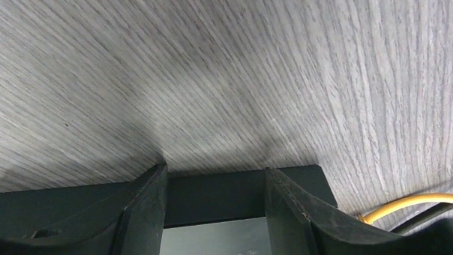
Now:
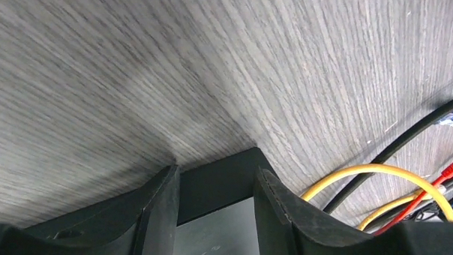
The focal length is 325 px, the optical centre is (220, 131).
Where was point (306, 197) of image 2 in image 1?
[374, 215]
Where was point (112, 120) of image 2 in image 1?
[225, 92]
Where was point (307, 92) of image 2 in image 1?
[416, 102]
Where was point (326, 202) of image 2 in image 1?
[394, 225]
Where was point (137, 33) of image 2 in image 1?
[277, 8]
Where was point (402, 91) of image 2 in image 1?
out of view
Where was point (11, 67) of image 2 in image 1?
[158, 21]
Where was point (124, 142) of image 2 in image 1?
[227, 116]
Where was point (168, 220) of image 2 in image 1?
on the gripper
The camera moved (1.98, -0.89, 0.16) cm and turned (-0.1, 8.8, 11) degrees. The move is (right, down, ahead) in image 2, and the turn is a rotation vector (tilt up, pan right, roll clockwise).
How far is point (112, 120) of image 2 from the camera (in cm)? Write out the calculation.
Match in image 1: (225, 92)
Lens distortion: small
With the camera's turn undone = (225, 92) rotated by (0.1, -8.8, -11) degrees = (167, 96)
Parallax in x = 167 - 112 = 55 px
Pixels from centre = 167 - 220 = -53 px
Depth = (focal length · move right - pixels from centre · move ahead) / parallax = (325 · 1.98 - (-53) · 0.16) / 55 = (643.5 - (-8.48)) / 55 = 651.98 / 55 = 11.9 cm
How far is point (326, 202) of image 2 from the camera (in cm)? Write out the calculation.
Match in image 1: (394, 225)
Lens distortion: small
With the camera's turn undone = (394, 225) rotated by (0.1, -8.8, -11) degrees = (348, 190)
Parallax in x = 348 - 326 = 22 px
Pixels from centre = 348 - 220 = 128 px
Depth = (focal length · move right - pixels from centre · move ahead) / parallax = (325 · 1.98 - 128 · 0.16) / 22 = (643.5 - 20.48) / 22 = 623.02 / 22 = 28.3 cm
